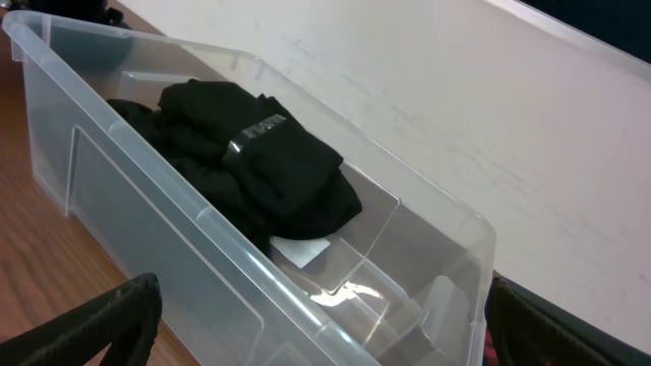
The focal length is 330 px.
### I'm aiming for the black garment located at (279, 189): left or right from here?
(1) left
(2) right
(1) left

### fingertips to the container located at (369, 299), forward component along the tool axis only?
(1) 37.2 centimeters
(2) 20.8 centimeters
(2) 20.8 centimeters

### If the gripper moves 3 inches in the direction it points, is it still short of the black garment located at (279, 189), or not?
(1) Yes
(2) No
(1) Yes

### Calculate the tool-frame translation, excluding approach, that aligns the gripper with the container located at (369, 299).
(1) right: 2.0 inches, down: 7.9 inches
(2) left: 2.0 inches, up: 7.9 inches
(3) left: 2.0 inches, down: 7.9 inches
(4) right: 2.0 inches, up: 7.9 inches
(1) right: 2.0 inches, down: 7.9 inches

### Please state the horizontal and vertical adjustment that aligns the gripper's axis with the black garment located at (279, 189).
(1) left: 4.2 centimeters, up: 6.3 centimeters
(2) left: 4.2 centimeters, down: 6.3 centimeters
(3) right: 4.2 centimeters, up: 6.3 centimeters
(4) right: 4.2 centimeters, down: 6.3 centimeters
(2) left: 4.2 centimeters, down: 6.3 centimeters

